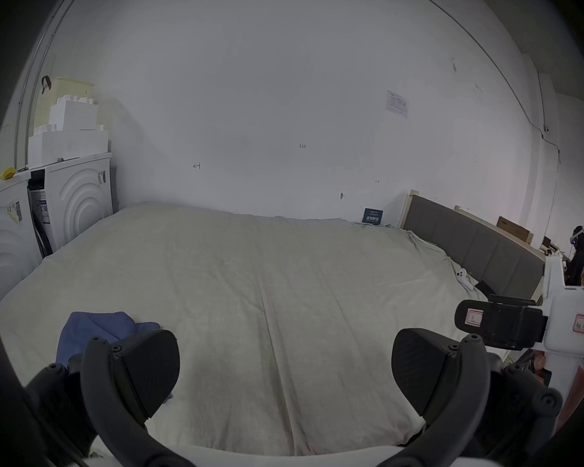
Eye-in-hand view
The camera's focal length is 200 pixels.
**Find which of the spot at (411, 196) and the spot at (324, 239) lies farther from the camera. Format: JSON**
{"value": "spot at (411, 196)"}

**What distance separates the spot at (329, 71) from the spot at (315, 328) in cm? Format: JSON**
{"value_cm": 142.3}

**Give me the depth of the spot at (329, 71). [cm] Format: JSON**
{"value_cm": 99.7}

